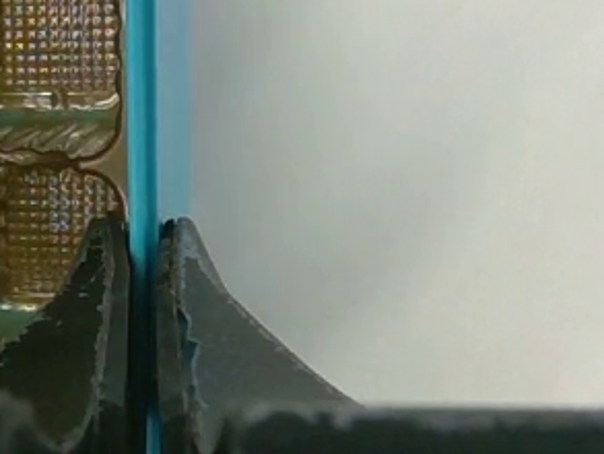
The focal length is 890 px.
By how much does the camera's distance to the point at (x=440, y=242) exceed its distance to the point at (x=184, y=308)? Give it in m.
0.184

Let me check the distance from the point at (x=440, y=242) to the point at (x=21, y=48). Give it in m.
0.149

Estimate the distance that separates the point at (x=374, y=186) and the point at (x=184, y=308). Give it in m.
0.181

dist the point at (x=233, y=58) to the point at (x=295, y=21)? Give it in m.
0.023

